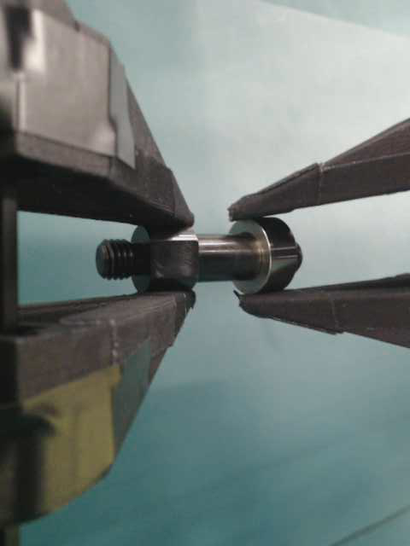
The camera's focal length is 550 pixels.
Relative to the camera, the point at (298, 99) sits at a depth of 35.0 cm.
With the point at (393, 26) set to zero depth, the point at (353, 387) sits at -8.1 cm.
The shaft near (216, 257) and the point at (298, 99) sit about 23.4 cm from each other.
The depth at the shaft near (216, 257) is 14.8 cm.
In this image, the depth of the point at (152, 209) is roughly 11.9 cm.
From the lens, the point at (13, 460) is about 7.8 cm away.
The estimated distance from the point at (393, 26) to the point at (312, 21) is 8.5 cm.
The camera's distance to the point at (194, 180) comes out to 29.9 cm.
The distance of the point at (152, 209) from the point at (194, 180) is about 18.3 cm.
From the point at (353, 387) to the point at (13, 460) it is 28.5 cm.
